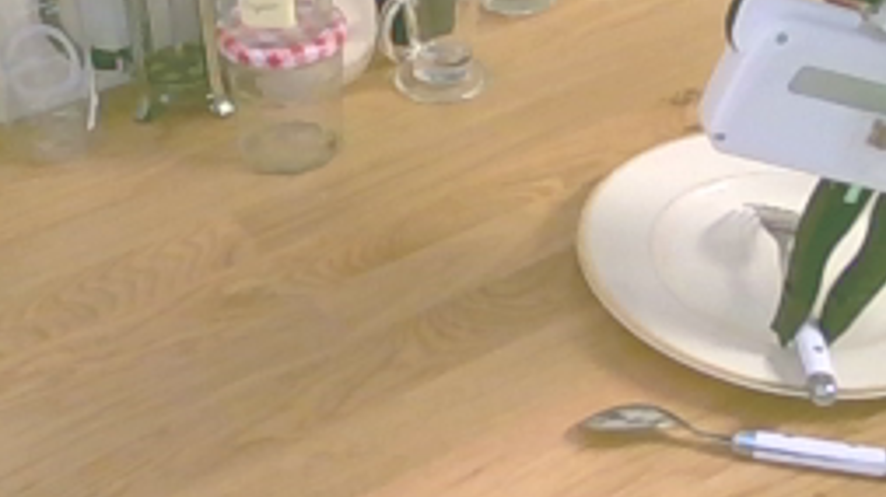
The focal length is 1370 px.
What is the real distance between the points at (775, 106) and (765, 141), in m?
0.018
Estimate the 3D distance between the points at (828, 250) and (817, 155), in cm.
5.8
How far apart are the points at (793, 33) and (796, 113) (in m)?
0.041
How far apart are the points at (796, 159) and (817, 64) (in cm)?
4.8
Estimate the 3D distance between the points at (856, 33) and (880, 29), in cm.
1.3
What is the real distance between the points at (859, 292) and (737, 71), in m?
0.145
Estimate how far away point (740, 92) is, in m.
0.652
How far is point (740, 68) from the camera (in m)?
0.647
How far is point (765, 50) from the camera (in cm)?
64.1
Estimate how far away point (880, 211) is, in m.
0.692
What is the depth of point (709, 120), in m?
0.661
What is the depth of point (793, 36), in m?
0.637
